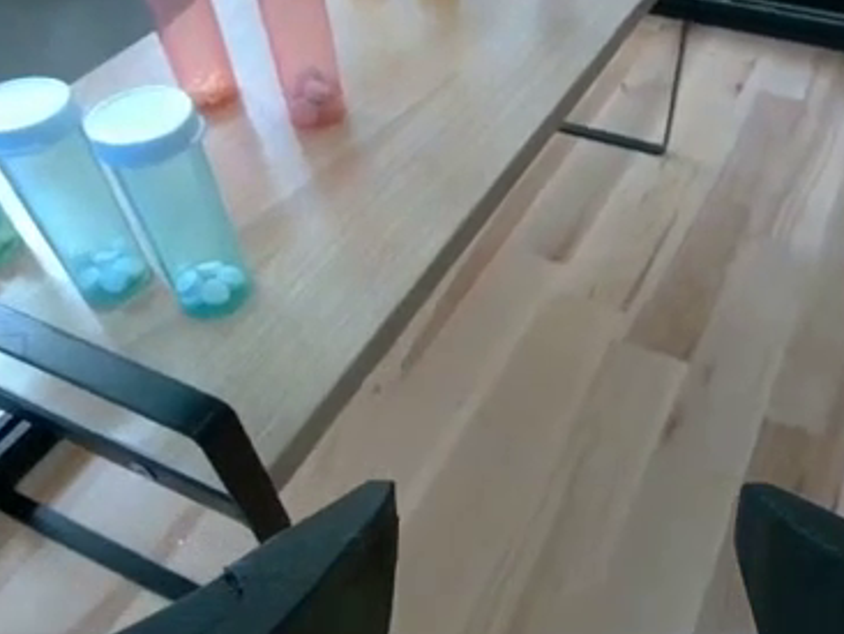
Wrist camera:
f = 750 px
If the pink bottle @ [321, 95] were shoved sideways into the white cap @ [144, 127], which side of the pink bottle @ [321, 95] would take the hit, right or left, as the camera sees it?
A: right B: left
B
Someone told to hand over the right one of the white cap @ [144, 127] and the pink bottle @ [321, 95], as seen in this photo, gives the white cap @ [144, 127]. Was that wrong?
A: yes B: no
A
